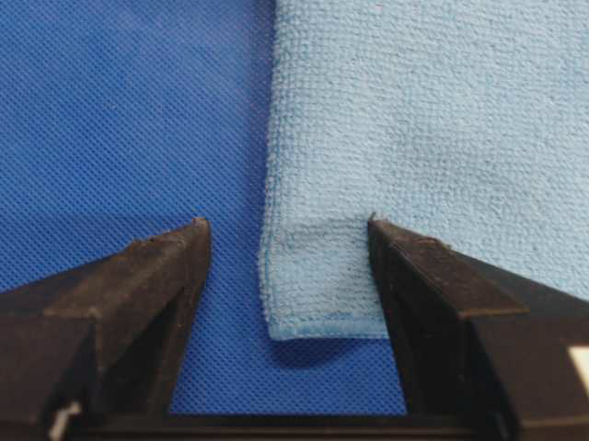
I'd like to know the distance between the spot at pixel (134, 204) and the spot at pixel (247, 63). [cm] 4.2
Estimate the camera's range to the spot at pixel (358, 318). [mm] 146
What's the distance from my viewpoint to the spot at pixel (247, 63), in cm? 13.6
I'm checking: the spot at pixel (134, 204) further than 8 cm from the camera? yes
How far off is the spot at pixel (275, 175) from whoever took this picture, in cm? 15.0
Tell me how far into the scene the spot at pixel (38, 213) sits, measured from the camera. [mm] 135
